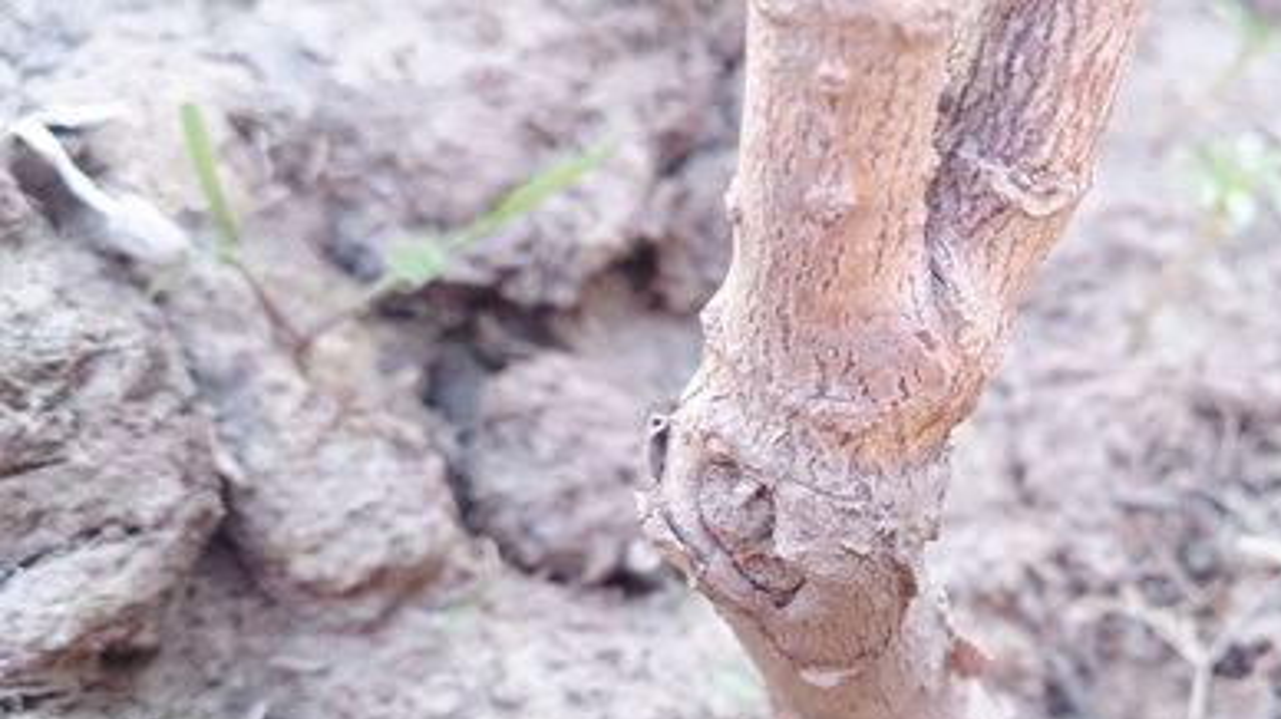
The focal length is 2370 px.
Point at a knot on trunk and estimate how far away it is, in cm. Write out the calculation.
Location: (780, 549)
Edge pixels: (652, 463), (899, 628)
Size in pixels = sqrt((899 - 652)^2 + (628 - 463)^2) = 297 px
Physical size ≈ 2.9 cm
Distance = focal length * physical size / size in pixels = 2370 * 2.9 / 297 = 23.1 cm
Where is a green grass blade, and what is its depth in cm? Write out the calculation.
Location: (529, 196)
Edge pixels: (450, 245), (612, 146)
Size in pixels = sqrt((612 - 450)^2 + (245 - 146)^2) = 190 px
Physical size ≈ 2.3 cm
Distance = focal length * physical size / size in pixels = 2370 * 2.3 / 190 = 28.7 cm
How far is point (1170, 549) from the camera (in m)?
0.331
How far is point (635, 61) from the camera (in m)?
0.337
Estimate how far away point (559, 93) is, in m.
0.325
